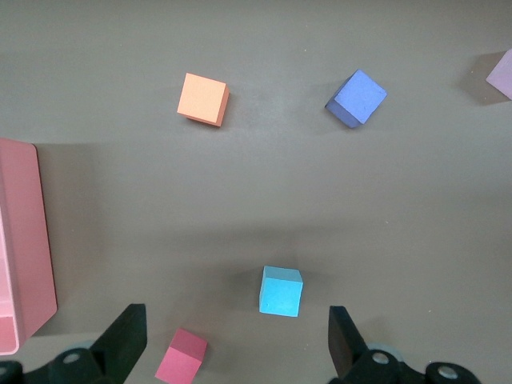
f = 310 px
Prompt: How much left-right adjustment before the fingers are lined up with the orange cube, in millimeters?
Response: 70 millimeters to the left

Prompt: How far laterally do the gripper fingers have to travel to be aligned with the top block at pixel (358, 98), in millimeters?
Response: 156 millimeters to the right

Prompt: I want to know how far the top block at pixel (358, 98) is from the camera. Report lengths in millimeters.
Response: 455 millimeters

